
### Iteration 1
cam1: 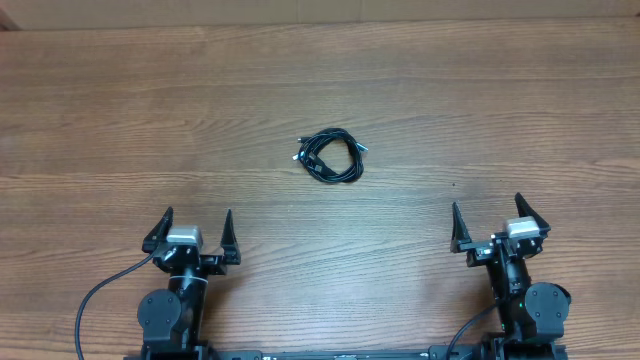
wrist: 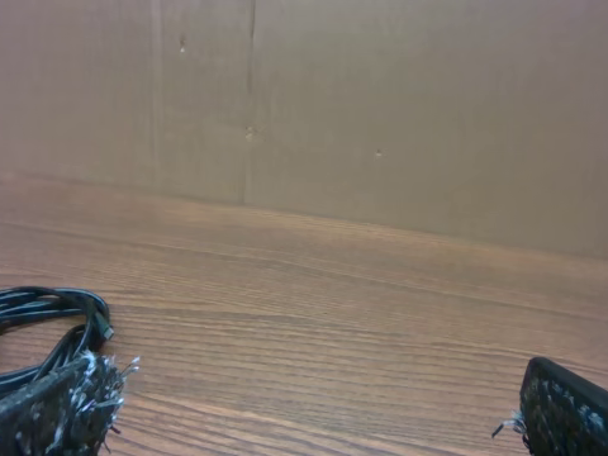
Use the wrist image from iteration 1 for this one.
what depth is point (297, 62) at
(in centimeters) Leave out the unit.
56.1

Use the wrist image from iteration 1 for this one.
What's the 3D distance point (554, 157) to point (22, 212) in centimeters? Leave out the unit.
73.4


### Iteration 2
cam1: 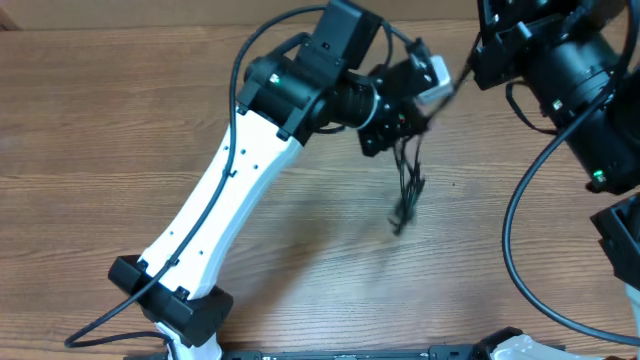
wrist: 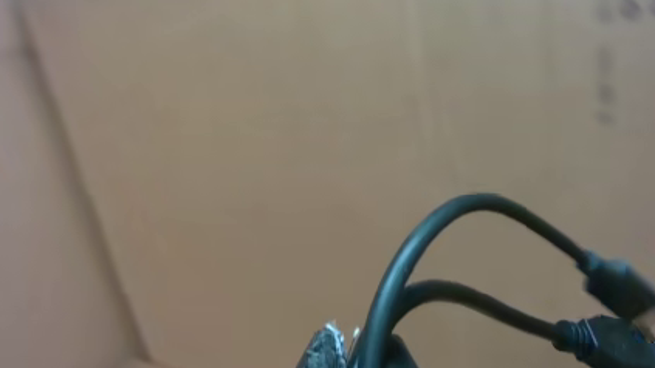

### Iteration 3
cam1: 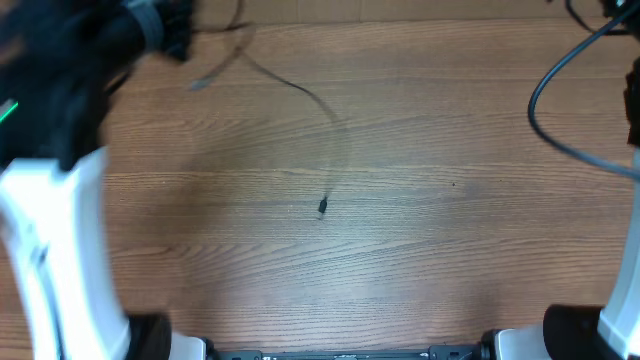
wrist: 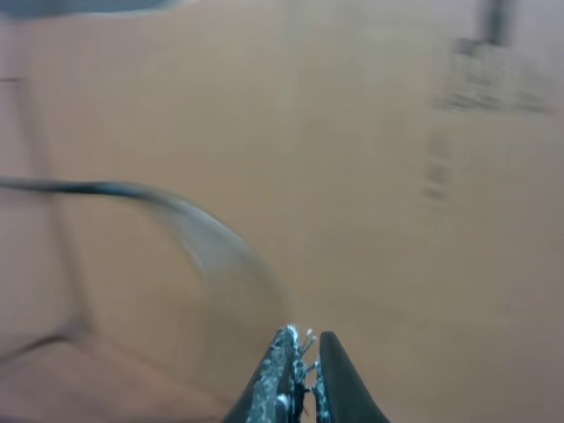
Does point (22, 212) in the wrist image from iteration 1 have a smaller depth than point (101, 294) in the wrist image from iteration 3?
Yes.

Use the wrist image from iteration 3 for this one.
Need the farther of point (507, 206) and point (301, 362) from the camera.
point (507, 206)

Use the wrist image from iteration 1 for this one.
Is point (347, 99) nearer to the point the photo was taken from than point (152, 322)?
No.

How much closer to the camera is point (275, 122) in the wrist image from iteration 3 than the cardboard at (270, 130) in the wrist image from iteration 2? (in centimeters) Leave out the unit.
18.5

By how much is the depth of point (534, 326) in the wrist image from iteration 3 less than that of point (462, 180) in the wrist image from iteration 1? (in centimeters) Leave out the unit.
18.5

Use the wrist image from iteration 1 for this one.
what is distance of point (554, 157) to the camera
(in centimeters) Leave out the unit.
55.4

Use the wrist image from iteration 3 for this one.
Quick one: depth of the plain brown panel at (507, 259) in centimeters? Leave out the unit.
39.6

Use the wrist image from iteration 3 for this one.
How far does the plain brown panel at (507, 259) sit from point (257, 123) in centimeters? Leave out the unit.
35.2

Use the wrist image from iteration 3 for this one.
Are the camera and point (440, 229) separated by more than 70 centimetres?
No.

